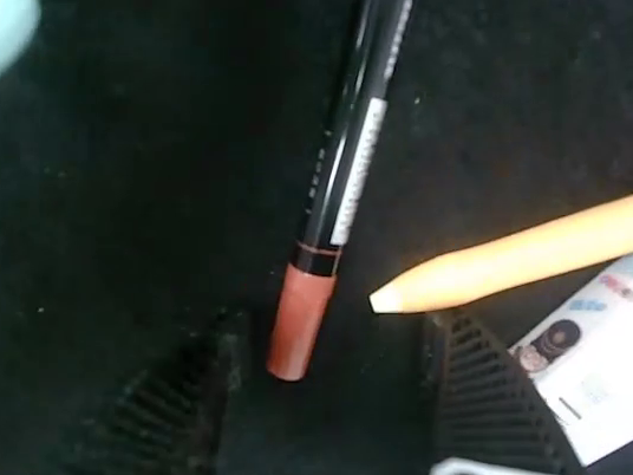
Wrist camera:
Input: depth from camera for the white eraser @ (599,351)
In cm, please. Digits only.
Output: 11.5
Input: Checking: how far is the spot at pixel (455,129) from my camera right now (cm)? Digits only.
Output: 11.1
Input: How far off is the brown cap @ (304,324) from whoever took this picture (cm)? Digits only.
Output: 11.3
